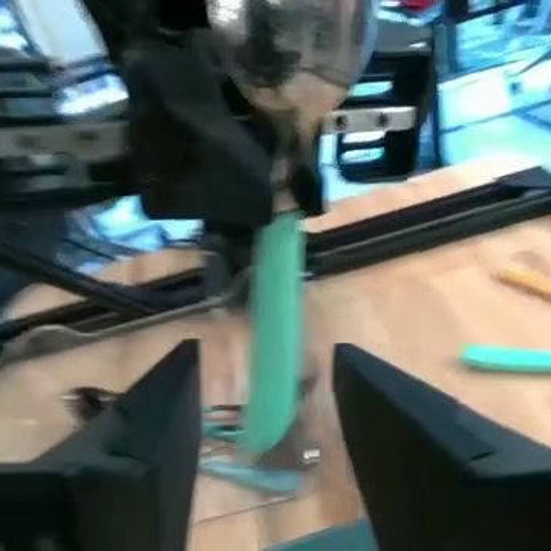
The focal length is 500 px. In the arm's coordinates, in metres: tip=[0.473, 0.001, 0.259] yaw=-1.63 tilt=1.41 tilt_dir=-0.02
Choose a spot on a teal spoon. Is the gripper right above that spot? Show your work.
Teal spoon: at (271, 328)
Going straight down, the gripper lands: below the image
Offset right in the image ≈ -0.004 m
Offset up in the image ≈ 0.042 m
Image right, in the arm's axes = (cos(yaw), sin(yaw)) = (cos(-1.63), sin(-1.63)) = (-0.059, -0.998)
Image up, in the arm's axes = (-sin(yaw), cos(yaw)) = (0.998, -0.059)
Move = offset right × image right + offset up × image up = -0.004 × (-0.059, -0.998) + 0.042 × (0.998, -0.059) = (0.042, 0.002) m
New position = tip + move = (0.473, 0.001) + (0.042, 0.002) = (0.515, 0.003) m
Length of the move = √(0.042² + 0.002²) = 0.042 m
Lined up (within 0.02 m)? 0.042 ≥ 0.02, so no
